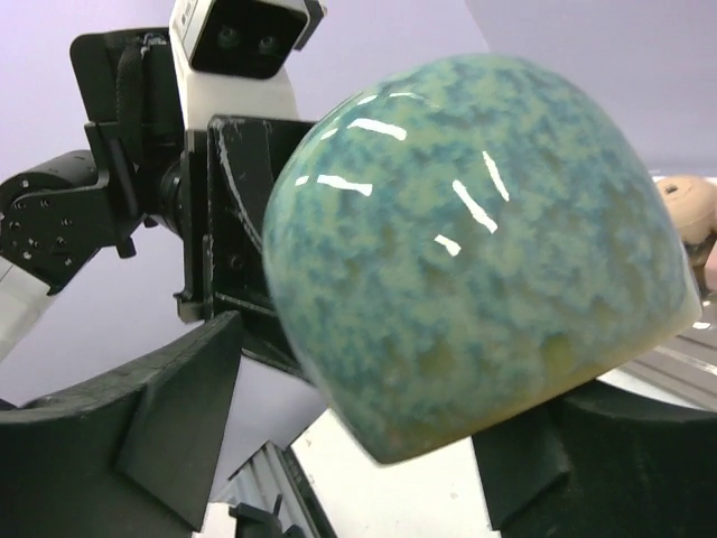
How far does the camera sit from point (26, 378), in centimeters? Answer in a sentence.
Point (26, 378) sits about 58.0 centimetres away.
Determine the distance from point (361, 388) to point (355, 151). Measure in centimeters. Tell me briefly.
About 4.5 centimetres, straight-line.
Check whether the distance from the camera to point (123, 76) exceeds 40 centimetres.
No
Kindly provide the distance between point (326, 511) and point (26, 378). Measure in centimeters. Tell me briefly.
Around 43.8 centimetres.
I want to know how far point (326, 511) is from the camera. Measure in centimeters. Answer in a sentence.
Its depth is about 57.1 centimetres.
